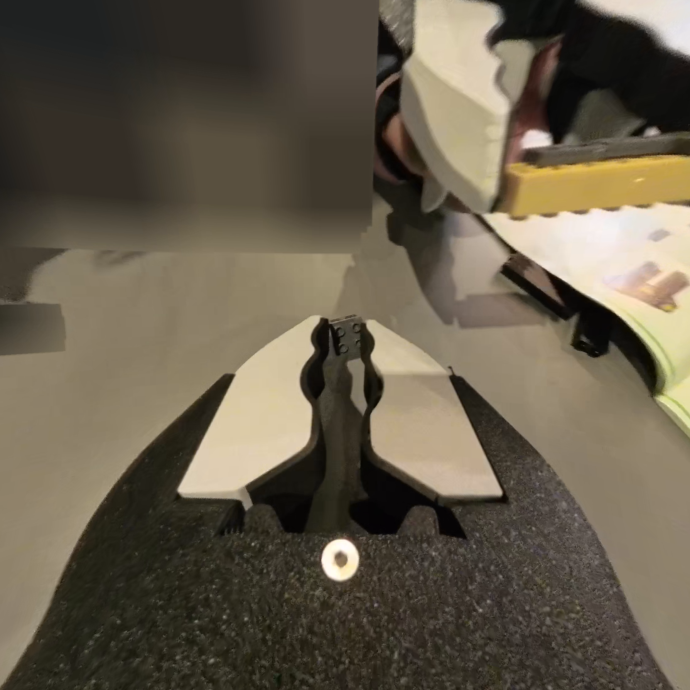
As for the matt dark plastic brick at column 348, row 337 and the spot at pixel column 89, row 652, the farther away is the matt dark plastic brick at column 348, row 337.
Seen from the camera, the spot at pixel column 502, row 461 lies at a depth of 2.7 inches.
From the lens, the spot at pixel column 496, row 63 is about 3.4 inches away.
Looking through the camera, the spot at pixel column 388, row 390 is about 3.5 inches away.
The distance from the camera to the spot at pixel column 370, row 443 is 2.9 inches.
